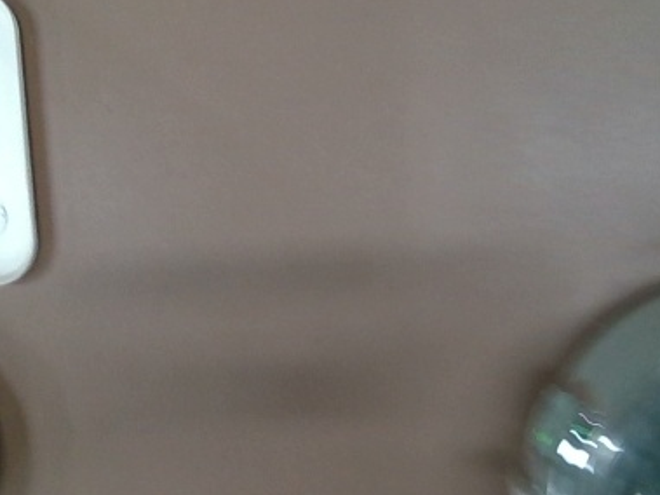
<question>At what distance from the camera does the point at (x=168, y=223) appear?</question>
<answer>48.6 cm</answer>
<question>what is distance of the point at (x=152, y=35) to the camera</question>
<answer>47.8 cm</answer>
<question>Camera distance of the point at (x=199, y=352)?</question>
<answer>48.8 cm</answer>
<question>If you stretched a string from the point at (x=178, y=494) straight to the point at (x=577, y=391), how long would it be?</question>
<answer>29.9 cm</answer>
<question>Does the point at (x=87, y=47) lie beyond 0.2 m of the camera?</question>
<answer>yes</answer>
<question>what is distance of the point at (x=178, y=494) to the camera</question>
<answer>50.0 cm</answer>
